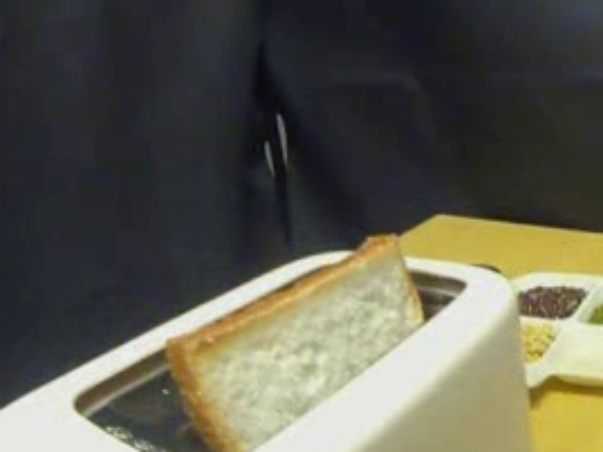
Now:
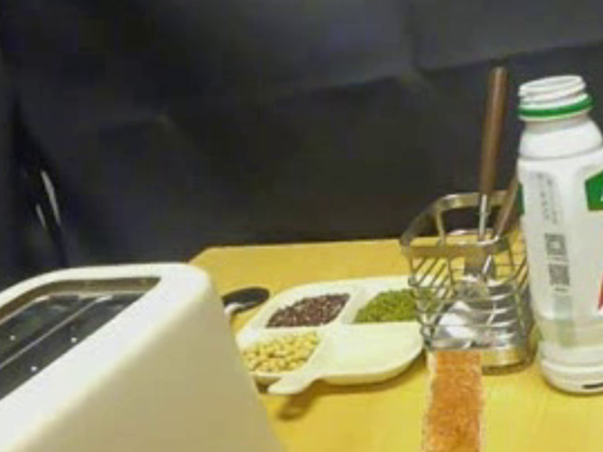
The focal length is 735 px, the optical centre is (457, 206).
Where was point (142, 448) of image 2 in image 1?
out of view
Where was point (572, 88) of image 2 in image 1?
out of view
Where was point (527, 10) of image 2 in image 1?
out of view
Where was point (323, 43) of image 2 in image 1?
[591, 34]
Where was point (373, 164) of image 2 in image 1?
out of view
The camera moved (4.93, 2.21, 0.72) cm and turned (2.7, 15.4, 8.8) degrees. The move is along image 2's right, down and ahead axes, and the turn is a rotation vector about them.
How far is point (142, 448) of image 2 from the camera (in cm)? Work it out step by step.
Match in image 1: out of view, so can't triangulate
Depth by eye ≈ 21.1 cm
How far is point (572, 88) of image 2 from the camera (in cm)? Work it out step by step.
Match in image 1: out of view, so can't triangulate
Depth by eye ≈ 39.2 cm
